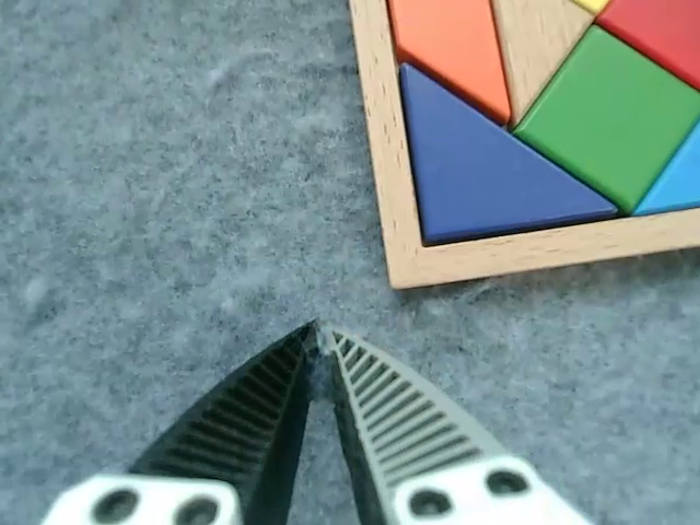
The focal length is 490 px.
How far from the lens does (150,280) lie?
0.139 metres

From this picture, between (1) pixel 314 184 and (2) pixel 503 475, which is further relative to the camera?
(1) pixel 314 184

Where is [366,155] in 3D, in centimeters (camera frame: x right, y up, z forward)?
(0.5, 3.0, 13.7)

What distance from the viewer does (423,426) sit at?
0.299 ft

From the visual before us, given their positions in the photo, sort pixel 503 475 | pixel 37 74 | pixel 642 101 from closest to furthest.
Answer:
pixel 503 475 < pixel 642 101 < pixel 37 74

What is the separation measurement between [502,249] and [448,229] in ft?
0.048

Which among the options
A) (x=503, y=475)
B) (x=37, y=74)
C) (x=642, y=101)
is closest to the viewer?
(x=503, y=475)

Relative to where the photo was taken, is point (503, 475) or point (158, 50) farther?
point (158, 50)

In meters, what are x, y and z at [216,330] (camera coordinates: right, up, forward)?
(-0.037, -0.019, 0.137)

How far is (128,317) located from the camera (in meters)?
0.139

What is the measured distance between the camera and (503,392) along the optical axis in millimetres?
131

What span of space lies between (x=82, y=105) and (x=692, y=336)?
0.179 m

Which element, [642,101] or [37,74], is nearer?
[642,101]

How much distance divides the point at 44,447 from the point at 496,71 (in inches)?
6.26

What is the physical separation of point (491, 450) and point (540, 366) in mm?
55

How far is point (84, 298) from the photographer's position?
140mm

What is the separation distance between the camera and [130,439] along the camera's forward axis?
137 millimetres

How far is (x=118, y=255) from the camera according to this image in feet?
0.460

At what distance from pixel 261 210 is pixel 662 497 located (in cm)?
12.9

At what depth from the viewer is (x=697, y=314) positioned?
0.129 meters

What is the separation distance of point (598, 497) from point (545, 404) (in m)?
0.027

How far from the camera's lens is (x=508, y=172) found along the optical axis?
0.125 metres

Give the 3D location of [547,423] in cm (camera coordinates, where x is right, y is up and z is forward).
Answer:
(5.2, -4.2, 13.0)
